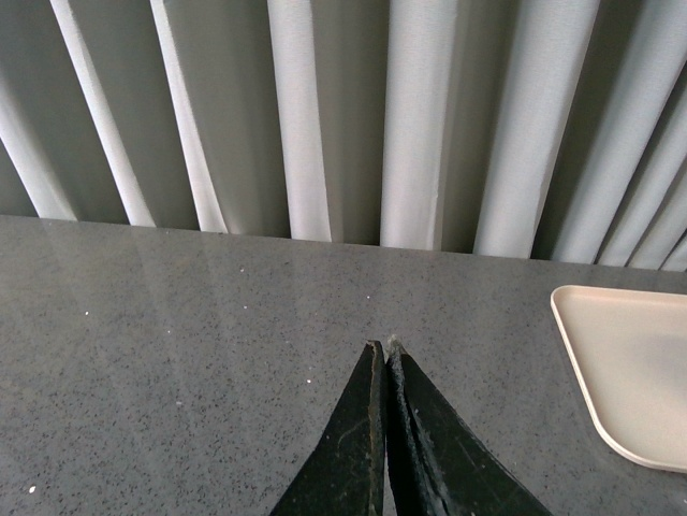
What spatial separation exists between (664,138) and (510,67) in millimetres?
179

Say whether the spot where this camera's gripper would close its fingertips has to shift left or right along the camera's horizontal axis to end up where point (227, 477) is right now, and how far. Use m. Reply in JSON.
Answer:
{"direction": "left", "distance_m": 0.095}

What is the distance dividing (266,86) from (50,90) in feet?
0.984

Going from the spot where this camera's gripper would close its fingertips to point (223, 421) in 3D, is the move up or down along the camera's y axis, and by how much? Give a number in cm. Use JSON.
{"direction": "down", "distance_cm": 11.1}

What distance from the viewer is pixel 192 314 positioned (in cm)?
47.8

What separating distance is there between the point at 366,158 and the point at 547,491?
41.1 cm

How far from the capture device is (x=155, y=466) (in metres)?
0.326

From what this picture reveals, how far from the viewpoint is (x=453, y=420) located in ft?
0.238

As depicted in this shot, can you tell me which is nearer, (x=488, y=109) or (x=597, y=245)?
(x=488, y=109)

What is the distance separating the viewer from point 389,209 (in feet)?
1.879

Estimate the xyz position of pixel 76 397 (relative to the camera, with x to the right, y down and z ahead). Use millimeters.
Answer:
(-240, 119, 382)

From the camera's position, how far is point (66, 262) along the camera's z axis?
569mm

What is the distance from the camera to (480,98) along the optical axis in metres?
0.486

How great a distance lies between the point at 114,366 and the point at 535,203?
1.637 ft

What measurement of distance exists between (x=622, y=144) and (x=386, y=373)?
1.632ft

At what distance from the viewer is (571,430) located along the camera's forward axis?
35.5cm

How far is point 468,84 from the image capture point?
0.470 meters

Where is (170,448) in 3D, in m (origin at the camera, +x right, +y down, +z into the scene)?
(-0.137, 0.146, 0.338)

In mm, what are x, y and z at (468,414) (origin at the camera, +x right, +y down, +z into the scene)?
(108, 129, 368)

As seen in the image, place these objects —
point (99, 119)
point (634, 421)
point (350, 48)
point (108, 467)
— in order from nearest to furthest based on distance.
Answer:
point (108, 467) < point (634, 421) < point (350, 48) < point (99, 119)

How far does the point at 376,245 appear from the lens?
648 mm

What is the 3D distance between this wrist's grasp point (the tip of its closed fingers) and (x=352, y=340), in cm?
34.7

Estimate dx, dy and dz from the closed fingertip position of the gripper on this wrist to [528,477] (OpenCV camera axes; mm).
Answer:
(132, 139, 219)

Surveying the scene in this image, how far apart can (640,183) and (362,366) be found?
0.532 metres

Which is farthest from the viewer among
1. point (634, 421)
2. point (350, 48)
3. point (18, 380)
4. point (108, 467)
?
point (350, 48)

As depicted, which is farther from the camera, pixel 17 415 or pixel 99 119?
pixel 99 119

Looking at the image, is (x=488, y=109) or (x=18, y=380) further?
(x=488, y=109)
